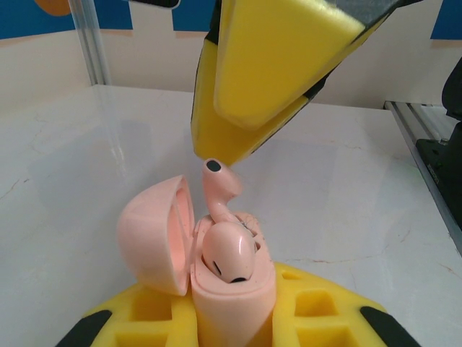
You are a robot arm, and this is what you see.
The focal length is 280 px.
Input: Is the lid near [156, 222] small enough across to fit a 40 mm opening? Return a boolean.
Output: true
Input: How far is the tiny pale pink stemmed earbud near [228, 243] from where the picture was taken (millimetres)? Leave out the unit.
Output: 69
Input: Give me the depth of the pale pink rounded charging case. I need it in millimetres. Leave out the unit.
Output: 64
